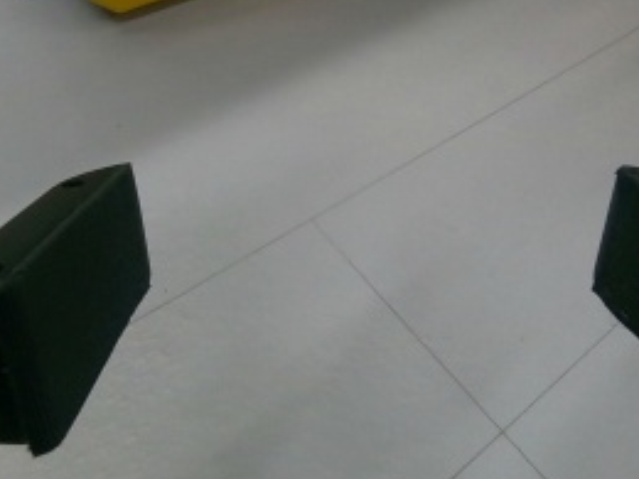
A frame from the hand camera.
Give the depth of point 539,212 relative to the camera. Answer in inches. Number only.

7.7

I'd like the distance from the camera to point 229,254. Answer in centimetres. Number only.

18.1

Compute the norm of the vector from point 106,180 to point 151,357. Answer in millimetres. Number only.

84

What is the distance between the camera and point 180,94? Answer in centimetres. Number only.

22.6

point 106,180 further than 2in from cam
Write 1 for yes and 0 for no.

1

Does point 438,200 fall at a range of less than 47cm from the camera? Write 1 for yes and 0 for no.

1

